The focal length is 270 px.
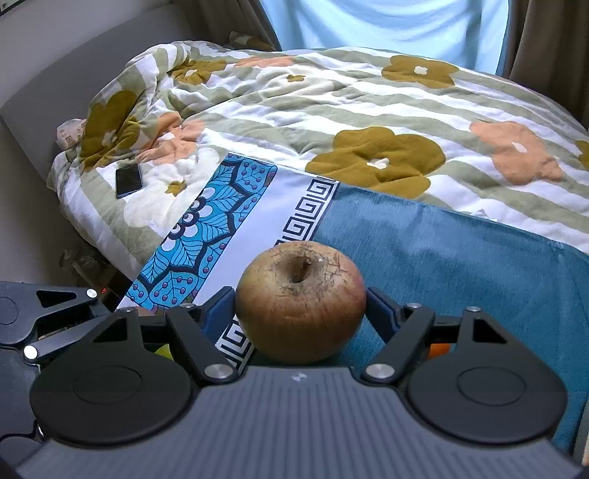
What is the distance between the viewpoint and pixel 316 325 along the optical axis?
109 millimetres

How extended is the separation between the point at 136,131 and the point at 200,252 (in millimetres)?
690

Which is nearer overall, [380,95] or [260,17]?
[380,95]

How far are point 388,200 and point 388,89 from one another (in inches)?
26.62

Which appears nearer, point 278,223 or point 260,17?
point 278,223

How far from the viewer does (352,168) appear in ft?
1.793

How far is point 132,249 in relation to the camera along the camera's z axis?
1.620 ft

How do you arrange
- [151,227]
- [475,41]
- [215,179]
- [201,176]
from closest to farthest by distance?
[215,179] < [151,227] < [201,176] < [475,41]

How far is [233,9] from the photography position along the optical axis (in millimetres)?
1121

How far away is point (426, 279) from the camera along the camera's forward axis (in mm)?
184

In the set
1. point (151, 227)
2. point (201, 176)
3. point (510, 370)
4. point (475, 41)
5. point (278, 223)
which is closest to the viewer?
point (510, 370)

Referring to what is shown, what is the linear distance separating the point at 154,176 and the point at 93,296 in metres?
0.585

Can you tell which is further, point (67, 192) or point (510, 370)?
point (67, 192)

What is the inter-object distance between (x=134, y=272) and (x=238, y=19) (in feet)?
4.672

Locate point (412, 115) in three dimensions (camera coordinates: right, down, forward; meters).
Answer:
(0.297, -0.286, 0.626)

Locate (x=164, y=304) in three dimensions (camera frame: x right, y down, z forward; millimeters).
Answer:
(-108, 64, 197)

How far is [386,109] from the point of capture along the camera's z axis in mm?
664

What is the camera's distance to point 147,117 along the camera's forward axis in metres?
0.714

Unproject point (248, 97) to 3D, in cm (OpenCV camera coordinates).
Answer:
(-15.7, -41.4, 80.4)

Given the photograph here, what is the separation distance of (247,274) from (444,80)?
946 mm

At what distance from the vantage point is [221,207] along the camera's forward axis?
25.5 cm

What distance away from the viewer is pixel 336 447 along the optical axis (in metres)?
0.035

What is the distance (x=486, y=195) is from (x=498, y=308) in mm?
407
